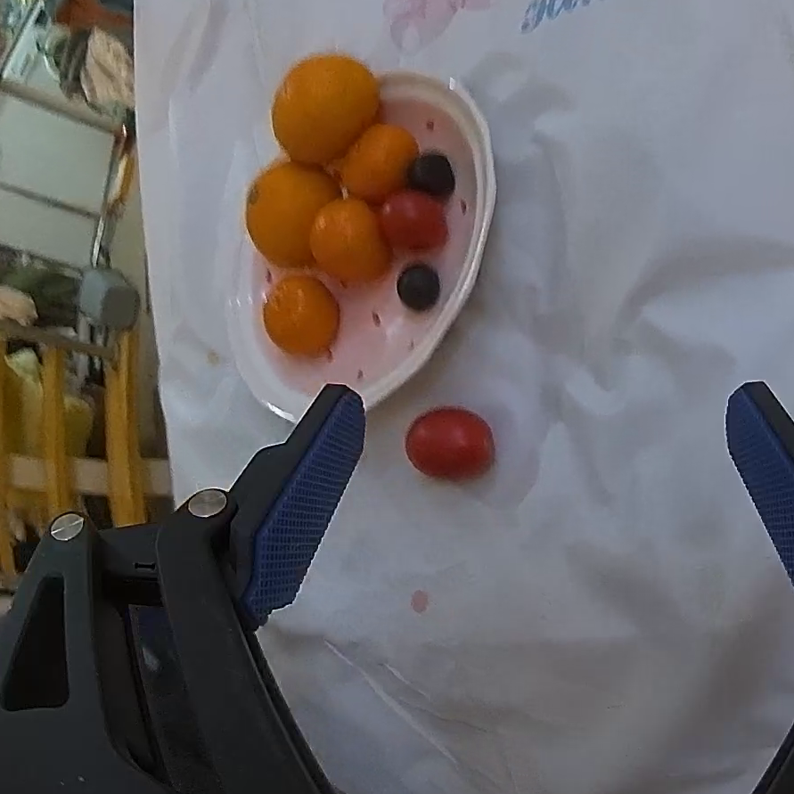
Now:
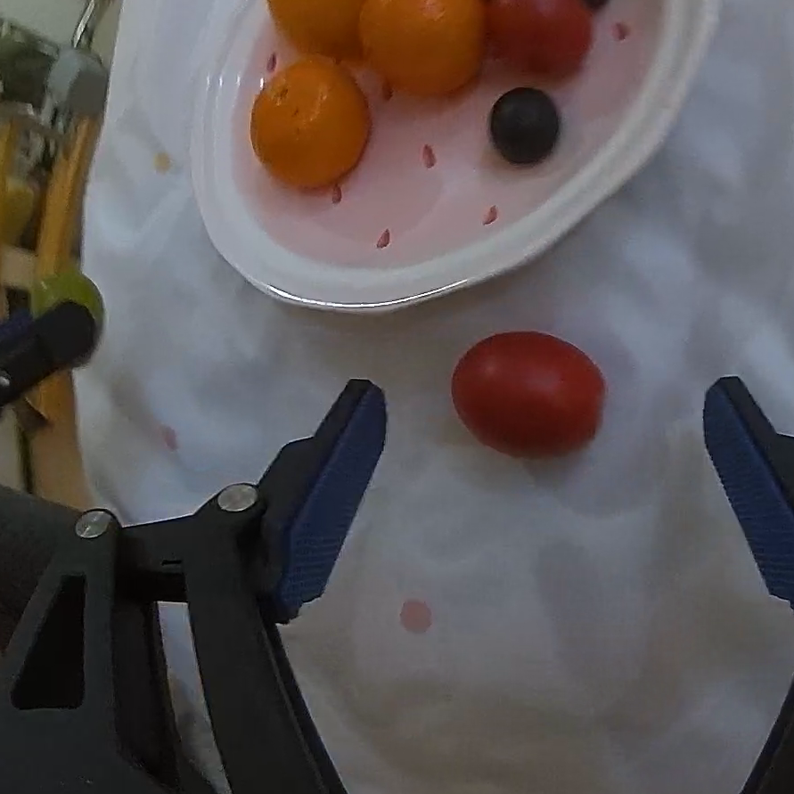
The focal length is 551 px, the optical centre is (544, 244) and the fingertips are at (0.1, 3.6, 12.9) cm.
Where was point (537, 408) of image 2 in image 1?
[455, 450]
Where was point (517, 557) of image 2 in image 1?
[470, 548]
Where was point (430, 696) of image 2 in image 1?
[441, 658]
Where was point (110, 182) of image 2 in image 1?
[177, 379]
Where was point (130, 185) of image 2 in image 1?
[193, 379]
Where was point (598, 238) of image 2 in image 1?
[476, 344]
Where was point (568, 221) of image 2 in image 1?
[439, 339]
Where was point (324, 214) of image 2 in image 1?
[325, 368]
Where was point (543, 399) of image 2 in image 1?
[457, 444]
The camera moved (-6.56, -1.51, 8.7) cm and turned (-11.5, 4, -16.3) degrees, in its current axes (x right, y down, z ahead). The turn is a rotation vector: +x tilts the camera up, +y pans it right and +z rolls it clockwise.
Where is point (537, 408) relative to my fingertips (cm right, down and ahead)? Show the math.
In image 1: (455, 450)
Lens distortion: too large to triangulate
Estimated depth ≈ 12.4 cm
Right of the camera = (x − centre x) × depth ÷ focal length = (537 − 544) × 12.4 ÷ 551 = -0.2 cm
Down from the camera = (y − centre y) × depth ÷ focal length = (408 − 244) × 12.4 ÷ 551 = 3.7 cm
From the fingertips = (right, down, depth) − fingertips = (-0.2, 3.7, 12.4) − (0.1, 3.6, 12.9) = (-0.3, 0.1, -0.5) cm
Between the fingers? yes
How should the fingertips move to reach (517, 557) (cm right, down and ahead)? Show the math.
In image 1: (470, 548)
Lens distortion: large, but it has little effect on this depth
Without the rotation = (470, 548) rotated by (11.5, -4, 16.3) degrees = (376, 386)
Parallax in y = 386 − 557 = -171 px
Pixels from centre = 386 − 244 = 142 px
Depth = (focal length × move down − pixels from centre × move ahead) ÷ parallax = (551 × (-1.51) − 142 × 8.7) ÷ (-171) = (-832.01 − 1235.4) ÷ (-171) = -2067.41 ÷ (-171) = 12.1 cm
Right of the camera ≈ -0.7 cm
Down from the camera ≈ 7.8 cm
From the fingertips = (right, down, depth) − fingertips = (-0.7, 7.8, 12.1) − (0.1, 3.6, 12.9) = (-0.8, 4.2, -0.8) cm
Between the fingers? no
